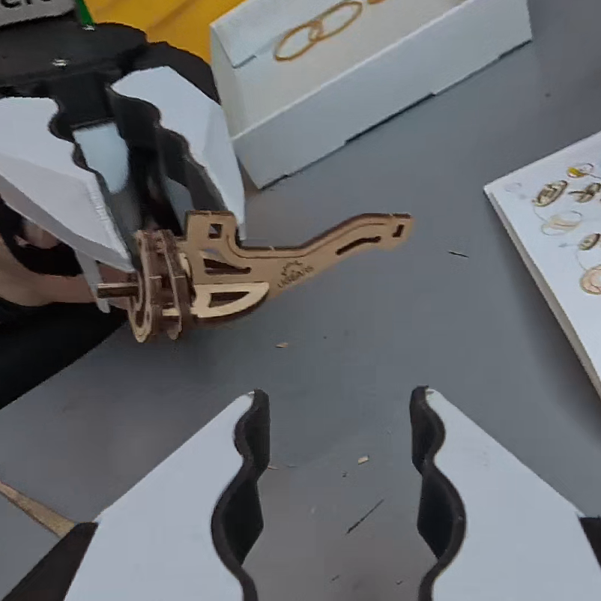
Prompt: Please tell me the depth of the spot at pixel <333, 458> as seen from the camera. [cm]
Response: 22.0

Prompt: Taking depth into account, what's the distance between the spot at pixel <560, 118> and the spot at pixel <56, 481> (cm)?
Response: 29.1

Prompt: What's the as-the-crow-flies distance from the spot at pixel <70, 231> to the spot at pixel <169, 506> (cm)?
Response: 10.2

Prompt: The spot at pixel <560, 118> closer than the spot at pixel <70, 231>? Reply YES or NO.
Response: NO

